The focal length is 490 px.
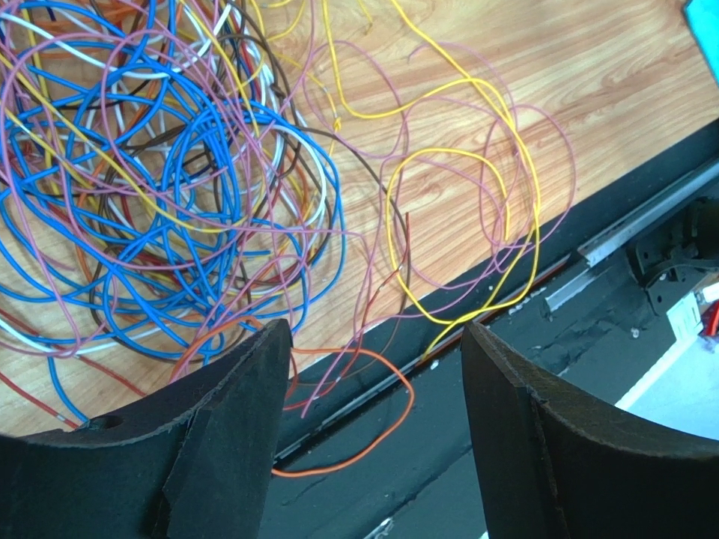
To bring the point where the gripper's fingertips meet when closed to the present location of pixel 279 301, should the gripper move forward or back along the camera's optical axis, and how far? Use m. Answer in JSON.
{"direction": "forward", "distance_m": 0.109}

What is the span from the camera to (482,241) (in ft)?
1.058

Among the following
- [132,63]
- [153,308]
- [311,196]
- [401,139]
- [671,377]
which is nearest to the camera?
[132,63]

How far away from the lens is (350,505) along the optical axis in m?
0.269

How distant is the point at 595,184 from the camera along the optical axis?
376mm

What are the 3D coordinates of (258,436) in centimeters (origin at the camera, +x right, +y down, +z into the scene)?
(-2.3, 3.8, 11.0)

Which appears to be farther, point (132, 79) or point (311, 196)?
point (311, 196)

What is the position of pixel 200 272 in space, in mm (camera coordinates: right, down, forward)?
(-69, 1, 212)

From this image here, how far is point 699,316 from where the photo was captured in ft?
1.419

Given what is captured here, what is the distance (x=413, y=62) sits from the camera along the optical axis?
0.302 metres

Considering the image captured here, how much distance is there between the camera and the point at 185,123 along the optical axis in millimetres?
227

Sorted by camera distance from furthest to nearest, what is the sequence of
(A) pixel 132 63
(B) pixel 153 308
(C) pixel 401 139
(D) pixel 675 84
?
(D) pixel 675 84 > (C) pixel 401 139 > (B) pixel 153 308 > (A) pixel 132 63

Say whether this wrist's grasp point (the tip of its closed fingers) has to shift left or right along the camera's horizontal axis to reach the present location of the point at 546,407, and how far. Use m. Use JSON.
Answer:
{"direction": "right", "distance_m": 0.027}

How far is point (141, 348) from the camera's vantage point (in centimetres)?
21.7

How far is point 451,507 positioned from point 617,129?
32.1cm

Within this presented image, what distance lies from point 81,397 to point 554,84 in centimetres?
36.3

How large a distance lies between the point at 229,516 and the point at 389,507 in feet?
0.706

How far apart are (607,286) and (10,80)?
0.387 meters

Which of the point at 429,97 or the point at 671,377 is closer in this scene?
the point at 429,97

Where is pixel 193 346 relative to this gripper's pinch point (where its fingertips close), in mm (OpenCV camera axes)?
(-82, 15, 80)

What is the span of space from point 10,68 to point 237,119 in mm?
78

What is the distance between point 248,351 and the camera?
11.4 centimetres

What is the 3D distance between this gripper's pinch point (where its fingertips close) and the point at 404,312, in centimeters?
15.0

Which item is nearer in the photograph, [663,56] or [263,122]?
[263,122]

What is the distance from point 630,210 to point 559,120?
123mm

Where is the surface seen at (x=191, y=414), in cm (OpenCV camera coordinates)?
(-2.7, 2.3, 7.9)

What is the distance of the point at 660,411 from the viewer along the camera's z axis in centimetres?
40.1
